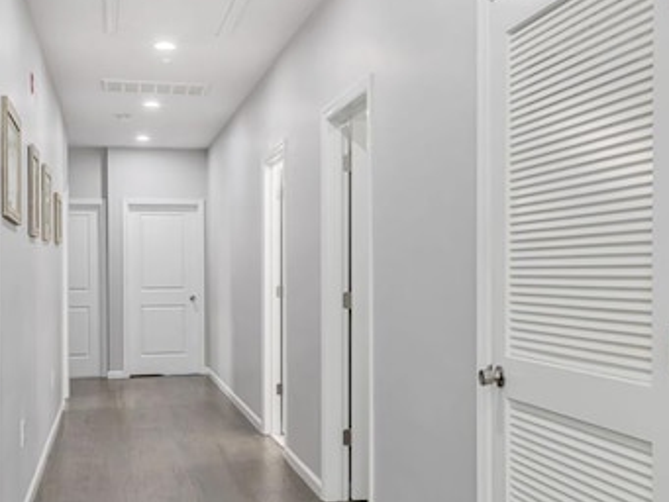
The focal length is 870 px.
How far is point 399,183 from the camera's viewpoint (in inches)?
129

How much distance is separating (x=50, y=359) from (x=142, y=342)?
150 inches

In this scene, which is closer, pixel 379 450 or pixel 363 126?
pixel 379 450

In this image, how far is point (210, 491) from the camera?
15.4 ft

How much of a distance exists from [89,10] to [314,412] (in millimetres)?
2460

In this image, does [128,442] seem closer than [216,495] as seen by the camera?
No

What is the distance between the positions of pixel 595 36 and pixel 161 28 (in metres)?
3.39

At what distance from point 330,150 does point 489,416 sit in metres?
2.25

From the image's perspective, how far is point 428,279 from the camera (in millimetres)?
2979

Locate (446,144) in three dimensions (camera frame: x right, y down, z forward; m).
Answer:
(0.37, -0.35, 2.82)

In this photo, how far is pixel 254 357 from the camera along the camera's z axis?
667 cm

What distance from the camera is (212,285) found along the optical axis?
9259 millimetres

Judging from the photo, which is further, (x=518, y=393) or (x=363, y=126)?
(x=363, y=126)

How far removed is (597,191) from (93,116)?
6512 millimetres

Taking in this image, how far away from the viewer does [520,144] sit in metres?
2.31

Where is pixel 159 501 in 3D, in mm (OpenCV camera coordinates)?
(-898, 1287, 4503)

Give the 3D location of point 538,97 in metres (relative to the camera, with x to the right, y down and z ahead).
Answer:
(0.53, -0.40, 2.23)

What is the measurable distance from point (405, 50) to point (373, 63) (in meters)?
0.41

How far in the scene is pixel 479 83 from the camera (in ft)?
8.31

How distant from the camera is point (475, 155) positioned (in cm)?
258

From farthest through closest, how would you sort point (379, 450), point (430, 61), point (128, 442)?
point (128, 442)
point (379, 450)
point (430, 61)

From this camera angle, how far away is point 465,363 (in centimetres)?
268

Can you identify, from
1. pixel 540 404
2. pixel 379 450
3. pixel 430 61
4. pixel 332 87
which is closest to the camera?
pixel 540 404
